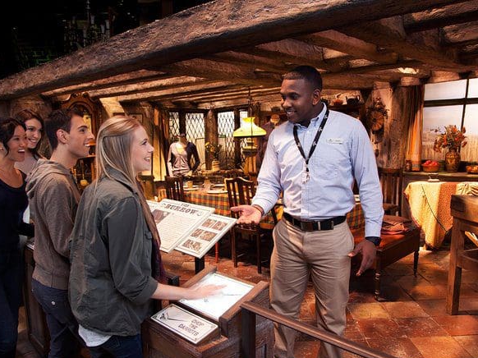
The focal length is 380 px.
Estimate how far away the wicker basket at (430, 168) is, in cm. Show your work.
Endpoints: (422, 168), (439, 168)
Physical size ≈ 30.9 cm
Apparent size = 439 − 422 = 17 px
Depth = focal length × physical size / apparent size = 380 × 30.9 / 17 = 690.7 cm
